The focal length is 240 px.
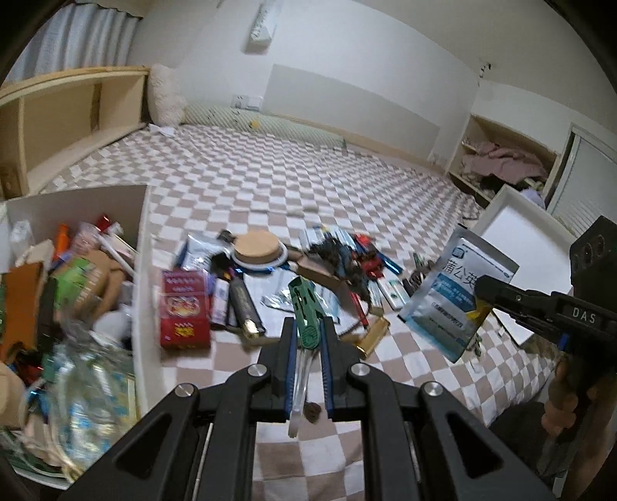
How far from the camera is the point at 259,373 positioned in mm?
76

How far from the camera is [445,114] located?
1.184 metres

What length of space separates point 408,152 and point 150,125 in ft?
4.986

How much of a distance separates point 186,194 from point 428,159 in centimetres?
160.9

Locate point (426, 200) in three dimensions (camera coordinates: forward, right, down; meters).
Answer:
(0.923, 0.531, -0.283)

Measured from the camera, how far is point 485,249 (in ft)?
0.506

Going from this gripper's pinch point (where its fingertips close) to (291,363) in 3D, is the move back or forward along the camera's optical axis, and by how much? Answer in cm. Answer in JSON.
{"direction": "back", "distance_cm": 4.6}

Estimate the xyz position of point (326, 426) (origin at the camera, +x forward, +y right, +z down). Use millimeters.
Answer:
(190, 19, 158)

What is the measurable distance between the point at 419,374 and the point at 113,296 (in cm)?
34.9

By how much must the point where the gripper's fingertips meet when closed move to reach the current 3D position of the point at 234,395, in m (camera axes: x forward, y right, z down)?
(-0.066, -0.022, 0.007)

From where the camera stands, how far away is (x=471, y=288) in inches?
6.09

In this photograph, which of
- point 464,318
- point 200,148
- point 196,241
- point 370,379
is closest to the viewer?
point 370,379

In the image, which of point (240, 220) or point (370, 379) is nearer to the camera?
point (370, 379)

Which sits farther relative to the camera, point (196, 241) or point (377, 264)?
point (377, 264)

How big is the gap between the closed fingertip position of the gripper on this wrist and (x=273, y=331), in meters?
0.138

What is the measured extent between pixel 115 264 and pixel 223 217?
0.295 metres

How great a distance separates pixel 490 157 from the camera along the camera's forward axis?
106.4cm

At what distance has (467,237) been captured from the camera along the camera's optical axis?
0.165m

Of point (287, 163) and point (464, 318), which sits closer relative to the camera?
point (464, 318)

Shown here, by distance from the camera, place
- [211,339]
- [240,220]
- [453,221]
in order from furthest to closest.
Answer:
[453,221] → [240,220] → [211,339]

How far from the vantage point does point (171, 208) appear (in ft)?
1.371

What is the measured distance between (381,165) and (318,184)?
66.0 centimetres

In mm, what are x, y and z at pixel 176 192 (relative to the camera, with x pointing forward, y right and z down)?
(466, -295, -164)

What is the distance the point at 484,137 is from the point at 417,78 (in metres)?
0.739

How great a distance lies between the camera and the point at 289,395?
71mm

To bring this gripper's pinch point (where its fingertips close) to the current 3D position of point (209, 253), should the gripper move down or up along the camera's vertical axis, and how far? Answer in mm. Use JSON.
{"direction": "up", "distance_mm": 50}

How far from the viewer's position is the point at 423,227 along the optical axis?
26.57 inches
